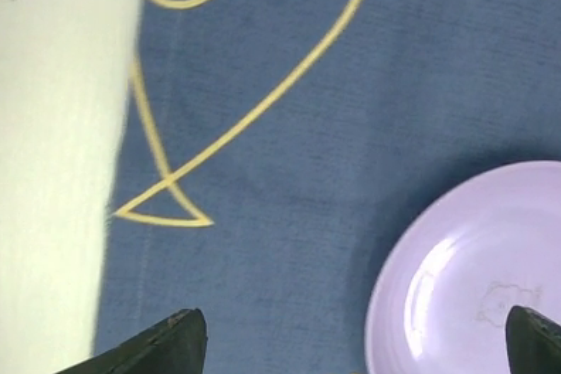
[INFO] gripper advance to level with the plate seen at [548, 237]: 15.0 centimetres
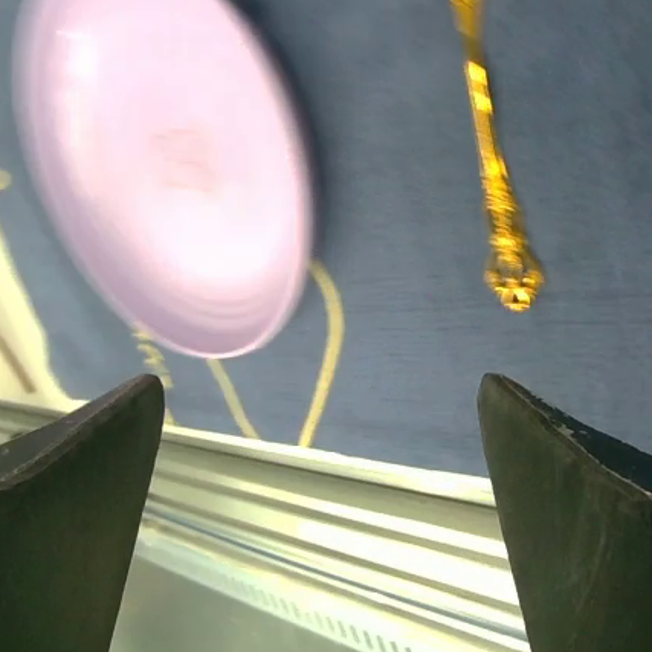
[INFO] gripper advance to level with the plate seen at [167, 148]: 17.6 centimetres
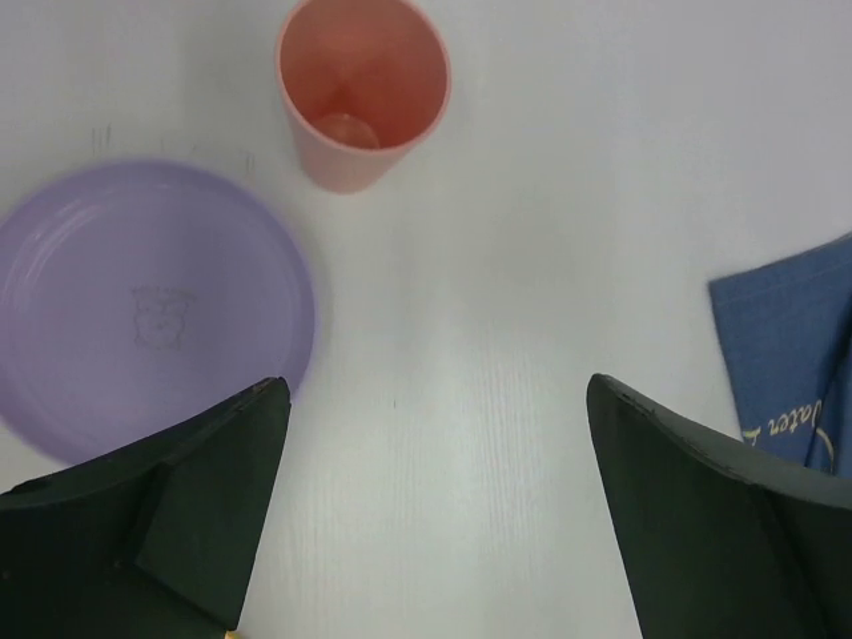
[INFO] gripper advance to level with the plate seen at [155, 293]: 14.9 centimetres
